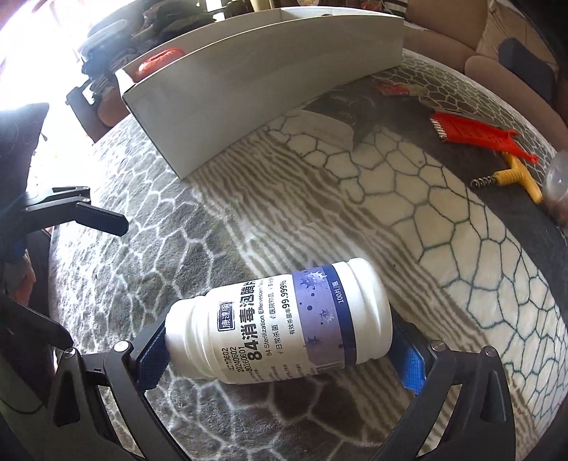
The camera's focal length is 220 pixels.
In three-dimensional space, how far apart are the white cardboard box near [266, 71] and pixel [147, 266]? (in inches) Close to 7.7 inches.
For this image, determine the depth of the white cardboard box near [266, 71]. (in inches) Looks like 6.1 inches.
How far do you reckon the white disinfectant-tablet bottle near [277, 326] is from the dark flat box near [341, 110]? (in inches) Estimated: 6.5 inches.
